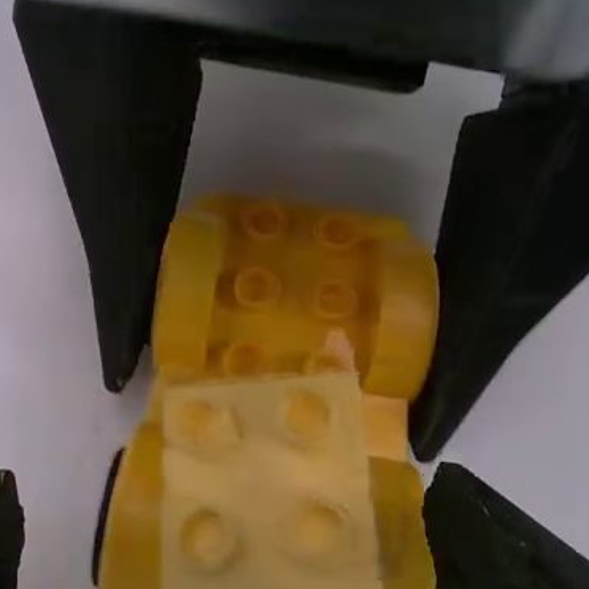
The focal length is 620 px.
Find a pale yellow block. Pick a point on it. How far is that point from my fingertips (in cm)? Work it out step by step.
Where the fingertips would meet: pixel (212, 504), depth ≈ 9.5 cm
Pale yellow block: pixel (267, 527), depth ≈ 9.0 cm
Forward = object depth − fingertip depth = 9.0 − 9.5 = -0.5 cm
Right of the fingertips ≈ 0.8 cm
Down from the fingertips ≈ 0.2 cm
Straight-line distance = √(forward² + right² + down²) = √((-0.5)² + 0.8² + 0.2²) = 1.0 cm
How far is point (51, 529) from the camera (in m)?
0.132
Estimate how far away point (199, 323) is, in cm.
12.5
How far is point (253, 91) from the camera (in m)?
0.180
